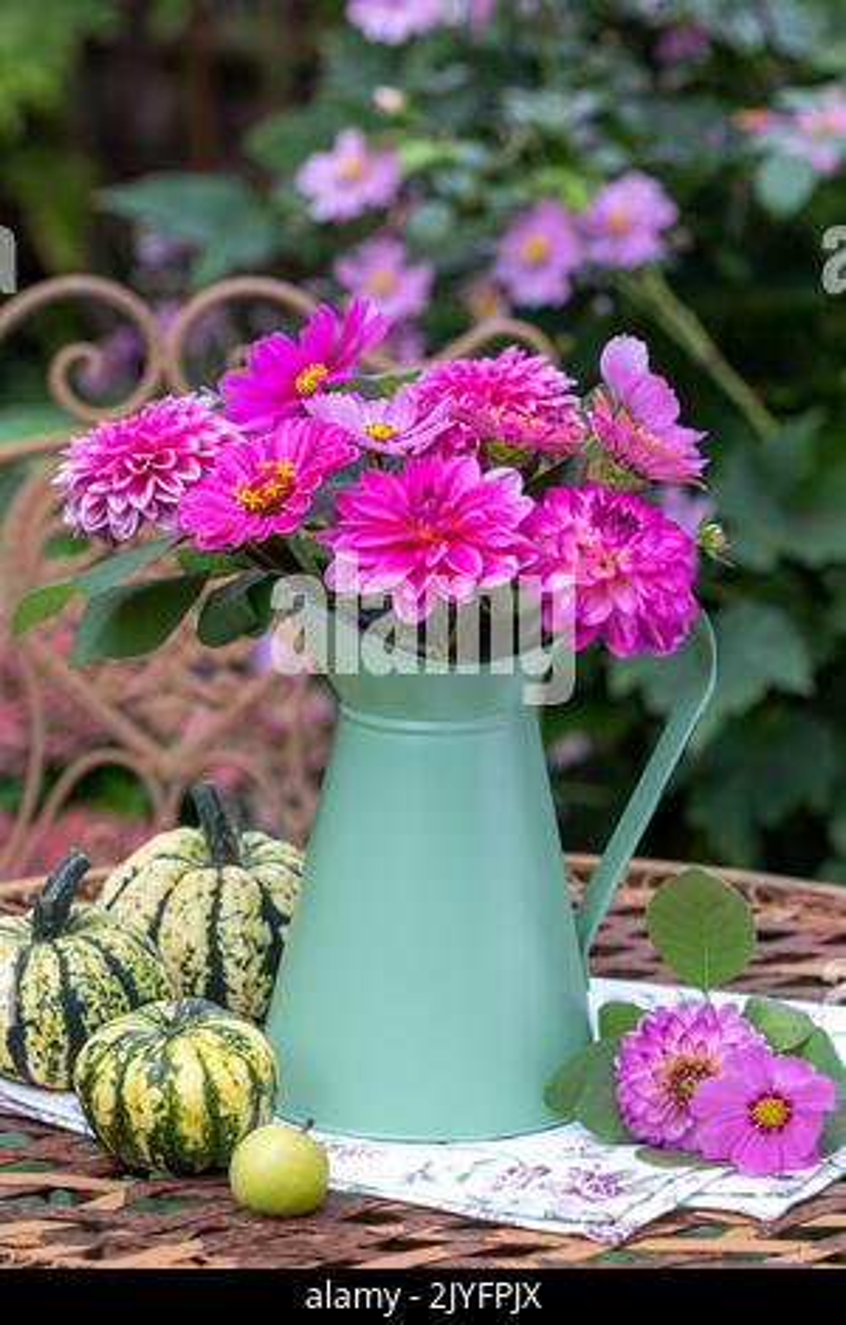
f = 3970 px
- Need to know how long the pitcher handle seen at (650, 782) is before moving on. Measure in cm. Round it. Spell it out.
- Sixteen centimetres
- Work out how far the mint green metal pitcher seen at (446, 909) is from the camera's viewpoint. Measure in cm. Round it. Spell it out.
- One hundred seventy-seven centimetres
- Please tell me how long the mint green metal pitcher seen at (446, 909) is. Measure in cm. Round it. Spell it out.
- Twenty-one centimetres
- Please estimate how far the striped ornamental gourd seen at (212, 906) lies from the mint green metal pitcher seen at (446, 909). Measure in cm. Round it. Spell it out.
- Fifteen centimetres
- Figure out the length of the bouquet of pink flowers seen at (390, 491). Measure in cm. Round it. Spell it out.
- Twenty-seven centimetres
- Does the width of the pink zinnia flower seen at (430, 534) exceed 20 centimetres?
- No
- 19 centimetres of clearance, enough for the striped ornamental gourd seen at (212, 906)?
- Yes
